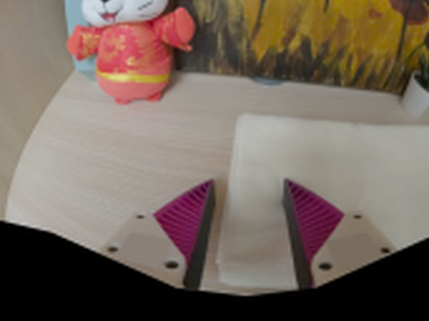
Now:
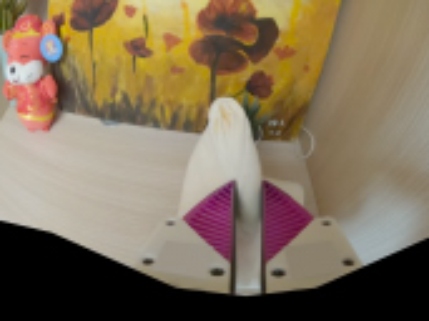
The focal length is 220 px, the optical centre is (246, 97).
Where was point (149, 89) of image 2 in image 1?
[340, 34]
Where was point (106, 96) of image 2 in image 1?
[275, 43]
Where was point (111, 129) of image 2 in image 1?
[271, 89]
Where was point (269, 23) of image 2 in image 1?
out of view
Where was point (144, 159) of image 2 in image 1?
[337, 122]
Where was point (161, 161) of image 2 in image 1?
[358, 123]
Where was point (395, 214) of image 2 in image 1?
out of view
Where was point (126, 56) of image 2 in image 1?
out of view
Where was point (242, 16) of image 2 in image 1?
out of view
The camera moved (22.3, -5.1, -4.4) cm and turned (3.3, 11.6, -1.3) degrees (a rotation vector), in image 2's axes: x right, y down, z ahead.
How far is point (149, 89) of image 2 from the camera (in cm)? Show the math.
Same point in image 1: (340, 34)
Lens distortion: too large to triangulate
Depth by eye ≈ 32.7 cm
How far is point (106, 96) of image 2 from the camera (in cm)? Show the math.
Same point in image 1: (275, 43)
Lens distortion: too large to triangulate
Depth by eye ≈ 32.5 cm
